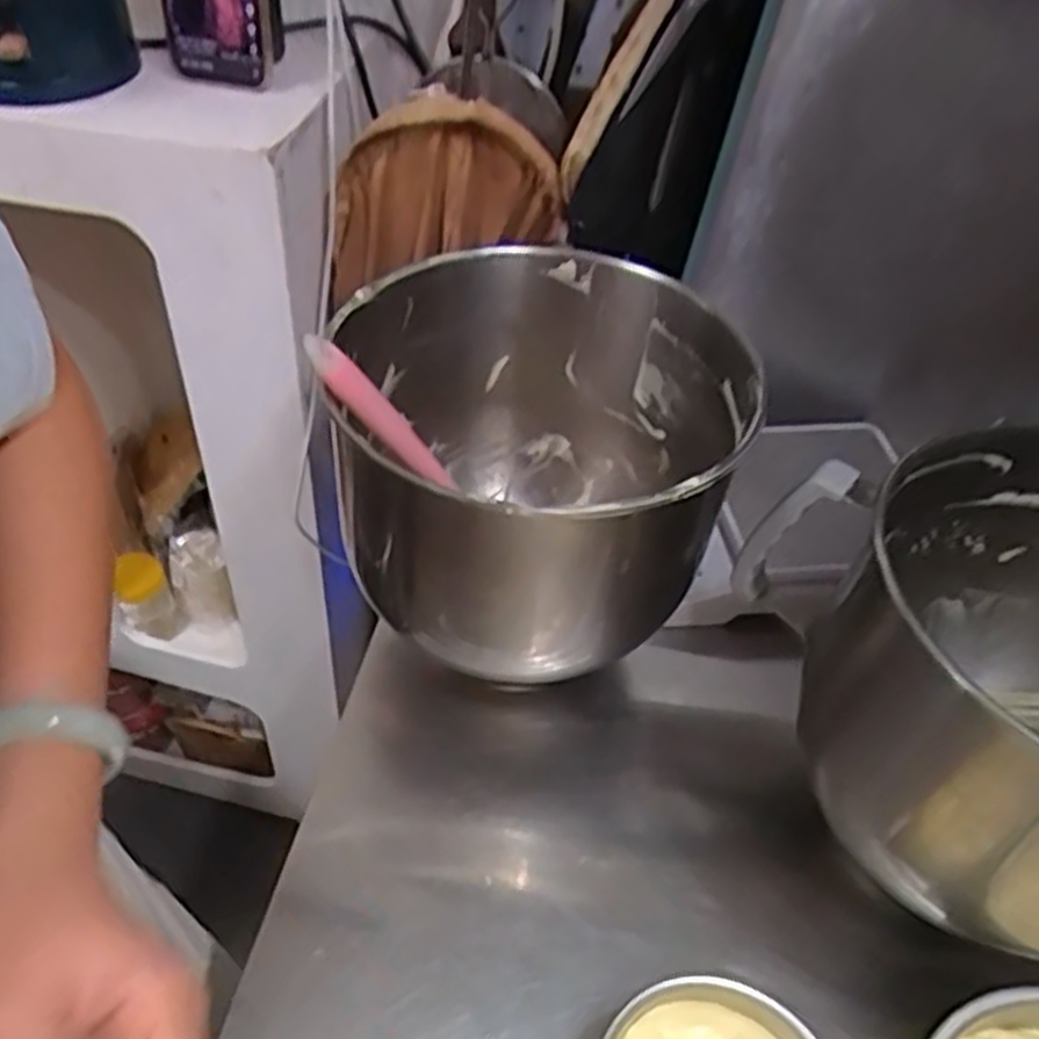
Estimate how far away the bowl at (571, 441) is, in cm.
51.9
